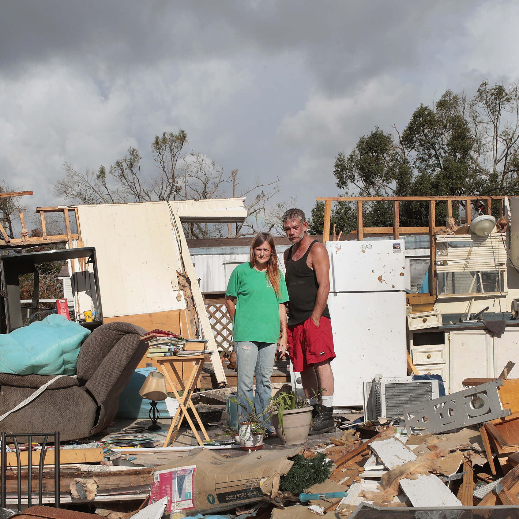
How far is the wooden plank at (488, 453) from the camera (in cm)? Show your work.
Opposite edges: (482, 426), (494, 475)
Real size ≈ 30.1 cm
Size in the image = √((494 − 482)² + (475 − 426)²) = 50 px
Focal length ≈ 470 px
Distance = focal length × real size ÷ size in the image = 470 × 30.1 ÷ 50 = 282.9 cm
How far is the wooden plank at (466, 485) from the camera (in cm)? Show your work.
Opposite edges: (467, 459), (464, 505)
Real size ≈ 25.4 cm
Size in the image = √((467 − 464)² + (505 − 459)²) = 46 px
Distance = focal length × real size ÷ size in the image = 470 × 25.4 ÷ 46 = 259.5 cm
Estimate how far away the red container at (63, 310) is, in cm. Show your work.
Opposite edges: (65, 298), (68, 319)
Real size ≈ 29.4 cm
Size in the image = √((68 − 65)² + (319 − 298)²) = 21 px
Distance = focal length × real size ÷ size in the image = 470 × 29.4 ÷ 21 = 658.0 cm
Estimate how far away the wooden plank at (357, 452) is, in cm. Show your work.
Opposite edges: (336, 465), (380, 435)
Real size ≈ 33.6 cm
Size in the image = √((380 − 336)² + (465 − 435)²) = 53 px
Distance = focal length × real size ÷ size in the image = 470 × 33.6 ÷ 53 = 298.0 cm
